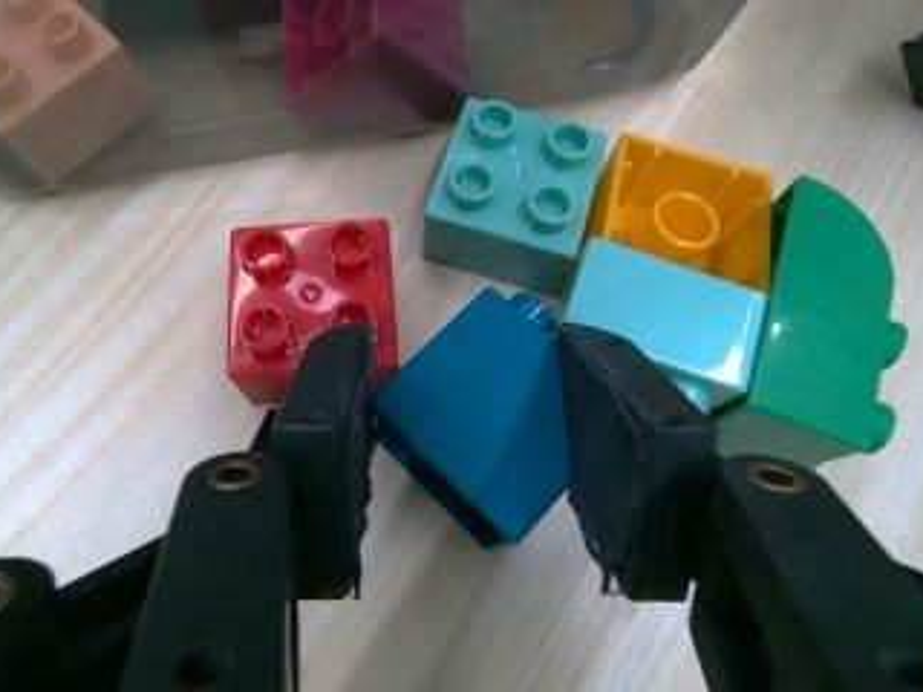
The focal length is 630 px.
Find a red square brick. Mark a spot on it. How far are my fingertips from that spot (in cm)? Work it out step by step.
Where the fingertips would meet: pixel (465, 387), depth: about 11.4 cm
Red square brick: pixel (298, 295), depth: about 12.1 cm
Forward = object depth - fingertip depth = 12.1 - 11.4 = 0.7 cm
Right of the fingertips: about -3.1 cm
Down from the fingertips: about -1.7 cm
Total distance = sqrt(forward^2 + right^2 + down^2) = sqrt(0.7^2 + (-3.1)^2 + (-1.7)^2) = 3.6 cm
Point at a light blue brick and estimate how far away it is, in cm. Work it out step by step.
Pixel: (664, 315)
Opposite edges: (568, 295), (754, 359)
Span in pixels = sqrt((754 - 568)^2 + (359 - 295)^2) = 197 px
Physical span: about 3.2 cm
Depth = focal length * physical span / span in pixels = 630 * 3.2 / 197 = 10.2 cm
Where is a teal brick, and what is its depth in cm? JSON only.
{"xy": [514, 194], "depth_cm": 12.9}
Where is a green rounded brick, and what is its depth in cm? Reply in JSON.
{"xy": [835, 338], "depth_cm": 10.4}
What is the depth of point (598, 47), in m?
0.136
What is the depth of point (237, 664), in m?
0.048
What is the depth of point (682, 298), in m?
0.107
